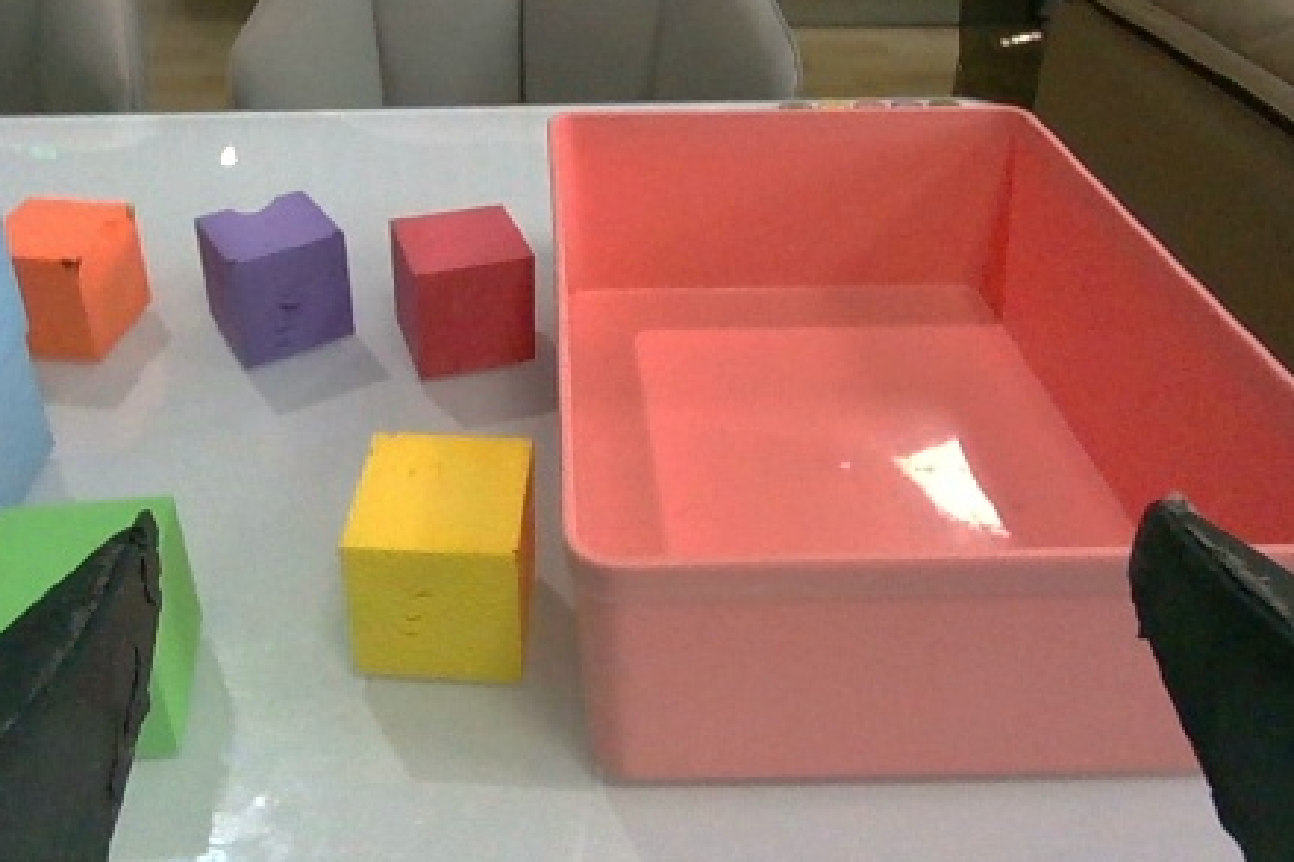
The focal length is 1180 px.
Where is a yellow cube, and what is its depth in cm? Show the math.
Position in the image: (436, 536)
Edges: (438, 436), (438, 678)
Apparent size = 678 - 436 = 242 px
Physical size ~ 8.5 cm
Depth = focal length * physical size / apparent size = 1180 * 8.5 / 242 = 41.4 cm
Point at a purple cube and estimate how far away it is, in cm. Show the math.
Position in the image: (274, 263)
Edges: (261, 210), (295, 350)
Apparent size = sqrt((295 - 261)**2 + (350 - 210)**2) = 144 px
Physical size ~ 7.3 cm
Depth = focal length * physical size / apparent size = 1180 * 7.3 / 144 = 59.8 cm
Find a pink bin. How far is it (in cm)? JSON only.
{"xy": [889, 380], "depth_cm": 56.9}
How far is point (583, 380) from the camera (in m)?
0.576
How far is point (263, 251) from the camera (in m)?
0.569
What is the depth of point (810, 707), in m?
0.352
